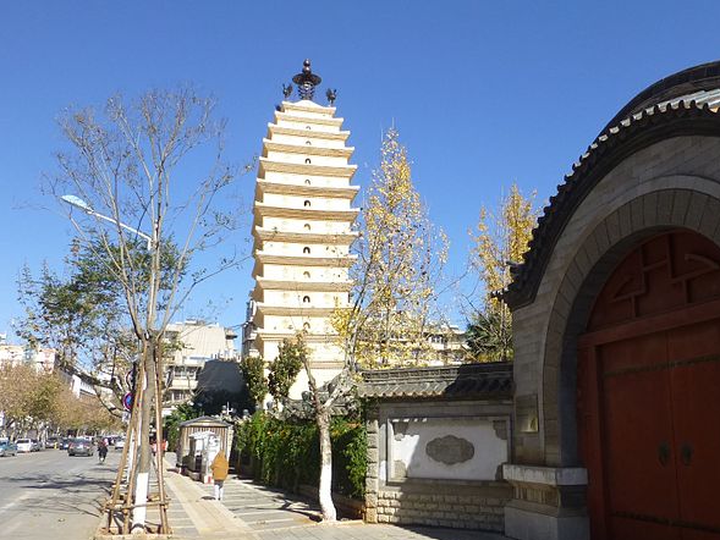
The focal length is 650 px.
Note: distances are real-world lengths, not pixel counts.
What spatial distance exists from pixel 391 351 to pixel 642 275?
14.9m

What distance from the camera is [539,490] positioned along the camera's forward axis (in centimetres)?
984

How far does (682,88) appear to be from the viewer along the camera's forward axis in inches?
339

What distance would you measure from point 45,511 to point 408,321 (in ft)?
41.0

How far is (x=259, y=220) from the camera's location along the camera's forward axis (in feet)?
151

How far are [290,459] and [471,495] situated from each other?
367 inches

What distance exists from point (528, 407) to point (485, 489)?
6.75ft

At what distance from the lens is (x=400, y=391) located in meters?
12.6

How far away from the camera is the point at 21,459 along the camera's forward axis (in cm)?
4441

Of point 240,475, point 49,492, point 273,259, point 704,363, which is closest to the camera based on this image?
point 704,363

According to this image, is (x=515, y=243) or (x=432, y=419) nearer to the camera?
(x=432, y=419)

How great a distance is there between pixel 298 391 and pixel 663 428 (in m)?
34.4

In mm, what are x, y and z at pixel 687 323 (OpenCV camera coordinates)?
(4058, 658, 7748)

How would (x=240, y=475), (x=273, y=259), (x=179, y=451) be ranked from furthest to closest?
(x=273, y=259) → (x=179, y=451) → (x=240, y=475)

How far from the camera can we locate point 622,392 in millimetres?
8943

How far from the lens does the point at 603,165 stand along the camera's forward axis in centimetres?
909

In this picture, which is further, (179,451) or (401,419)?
(179,451)

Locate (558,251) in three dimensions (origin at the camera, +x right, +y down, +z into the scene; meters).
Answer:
(3.17, -0.30, 10.15)

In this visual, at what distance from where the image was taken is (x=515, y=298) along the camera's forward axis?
11090mm

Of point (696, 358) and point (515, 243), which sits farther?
point (515, 243)

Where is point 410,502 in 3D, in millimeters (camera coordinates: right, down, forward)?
(977, 4524, 12385)

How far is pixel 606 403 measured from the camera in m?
9.26

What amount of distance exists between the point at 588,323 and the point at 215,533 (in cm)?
796
